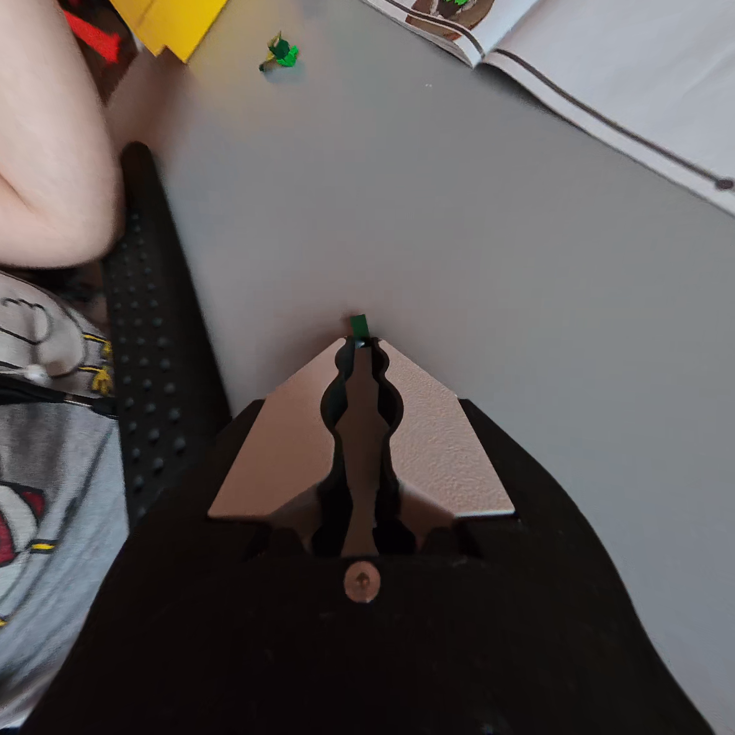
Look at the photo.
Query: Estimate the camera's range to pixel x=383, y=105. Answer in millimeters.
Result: 197 mm or so.
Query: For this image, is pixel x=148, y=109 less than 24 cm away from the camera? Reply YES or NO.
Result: NO
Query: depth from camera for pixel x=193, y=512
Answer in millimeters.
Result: Maybe 65 mm.
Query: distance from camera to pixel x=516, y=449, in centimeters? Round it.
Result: Approximately 8 cm.
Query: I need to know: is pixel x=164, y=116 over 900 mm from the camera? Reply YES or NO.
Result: NO
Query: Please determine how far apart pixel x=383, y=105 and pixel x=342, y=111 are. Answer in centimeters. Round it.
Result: Best guess: 4 cm.
